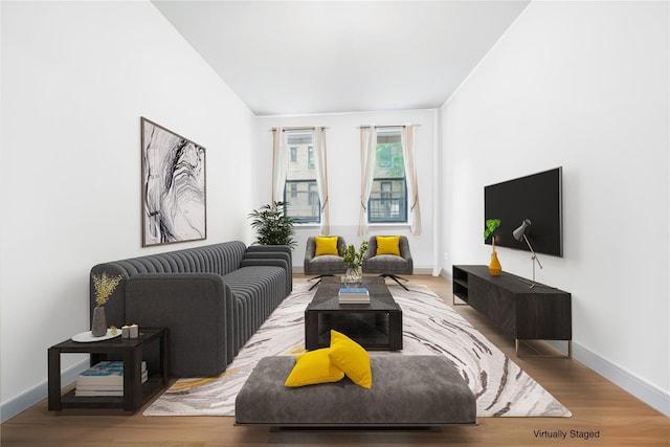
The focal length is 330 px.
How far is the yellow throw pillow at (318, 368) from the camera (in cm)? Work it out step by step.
Opposite edges: (285, 381), (344, 373)
Actual size: about 32.1 cm
Size in pixels = sqrt((344 - 285)^2 + (381 - 373)^2) = 60 px
Distance from the camera = focal length * actual size / size in pixels = 330 * 32.1 / 60 = 176.6 cm
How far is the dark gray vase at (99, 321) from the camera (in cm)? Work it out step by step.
Opposite edges: (99, 305), (99, 337)
Actual size: about 19.9 cm
Size in pixels = 337 - 305 = 32 px
Distance from the camera = focal length * actual size / size in pixels = 330 * 19.9 / 32 = 205.2 cm
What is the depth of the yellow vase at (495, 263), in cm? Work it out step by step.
Opposite edges: (492, 251), (498, 276)
Actual size: about 27.4 cm
Size in pixels = sqrt((498 - 492)^2 + (276 - 251)^2) = 26 px
Distance from the camera = focal length * actual size / size in pixels = 330 * 27.4 / 26 = 347.8 cm
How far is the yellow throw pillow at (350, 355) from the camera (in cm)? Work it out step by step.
Opposite edges: (331, 330), (370, 388)
Actual size: about 37.7 cm
Size in pixels = sqrt((370 - 331)^2 + (388 - 330)^2) = 70 px
Distance from the camera = focal length * actual size / size in pixels = 330 * 37.7 / 70 = 177.7 cm
